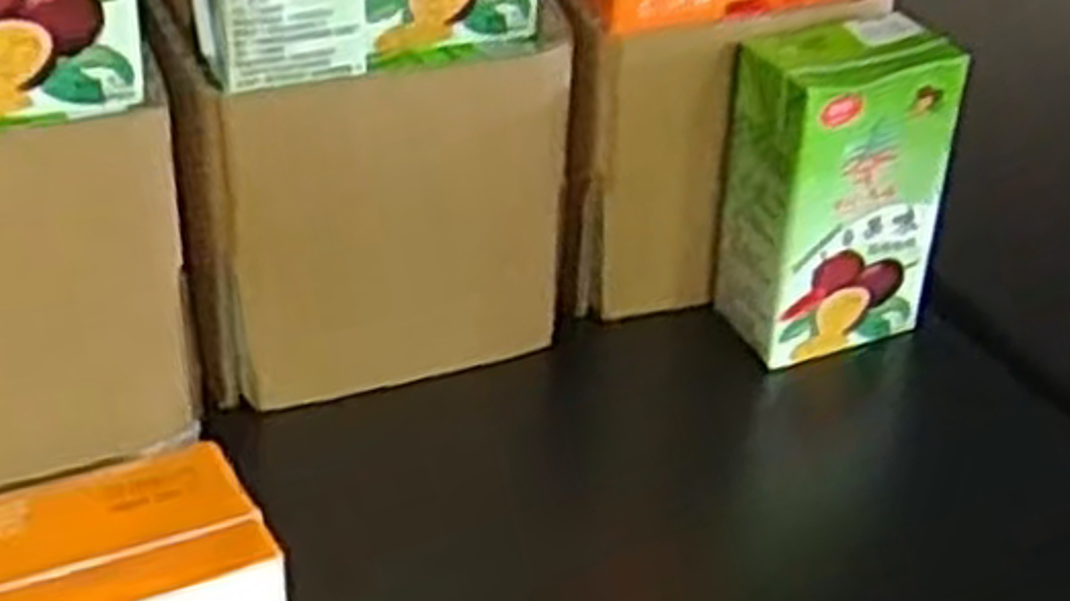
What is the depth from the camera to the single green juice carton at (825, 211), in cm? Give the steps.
Opposite edges: (857, 15), (820, 359)
Physical span parallel to the image plane ≈ 12.2 cm
Span in pixels = √((857 - 820)² + (359 - 15)²) = 346 px
Focal length ≈ 1420 px
Distance = focal length · physical span / span in pixels = 1420 · 12.2 / 346 = 50.1 cm
